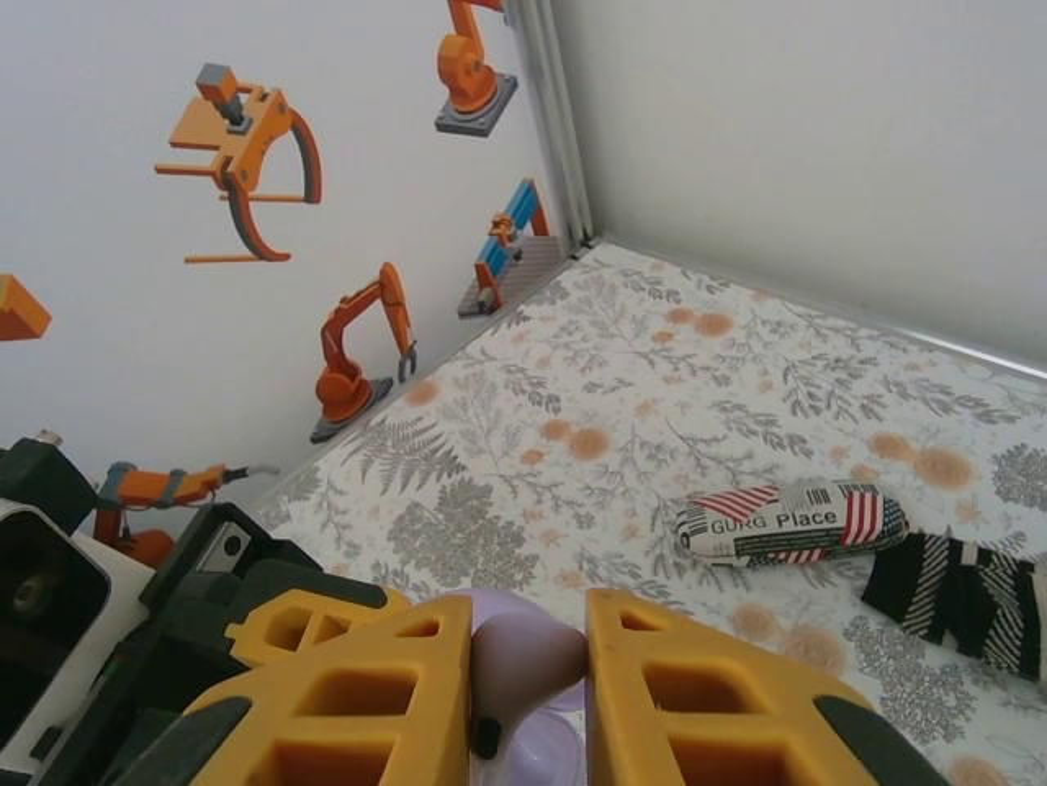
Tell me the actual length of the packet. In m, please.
0.164
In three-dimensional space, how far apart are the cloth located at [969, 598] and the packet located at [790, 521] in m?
0.119
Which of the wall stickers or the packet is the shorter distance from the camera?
packet
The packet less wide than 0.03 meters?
No
